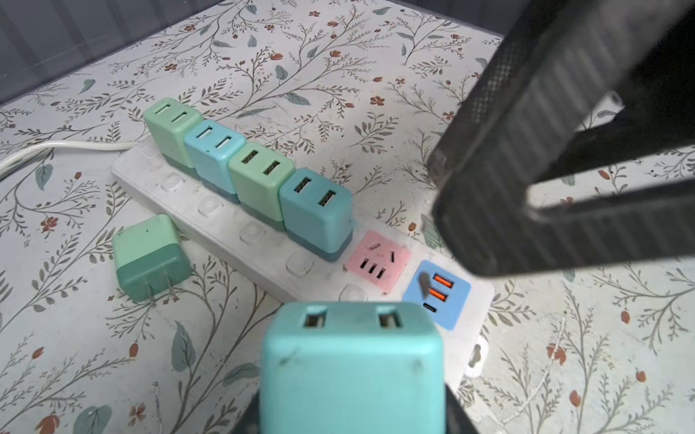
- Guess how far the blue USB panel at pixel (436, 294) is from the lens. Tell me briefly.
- I'd say 218 millimeters.
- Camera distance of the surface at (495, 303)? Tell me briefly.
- Depth: 244 millimeters.
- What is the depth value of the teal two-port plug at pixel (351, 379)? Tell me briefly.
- Its depth is about 72 millimeters.
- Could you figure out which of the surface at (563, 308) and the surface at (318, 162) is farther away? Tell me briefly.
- The surface at (318, 162) is deeper.
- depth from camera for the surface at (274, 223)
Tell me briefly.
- Its depth is about 236 millimeters.
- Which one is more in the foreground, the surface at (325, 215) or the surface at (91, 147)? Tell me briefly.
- The surface at (325, 215), it seems.
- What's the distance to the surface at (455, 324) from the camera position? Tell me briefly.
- It's about 204 millimeters away.
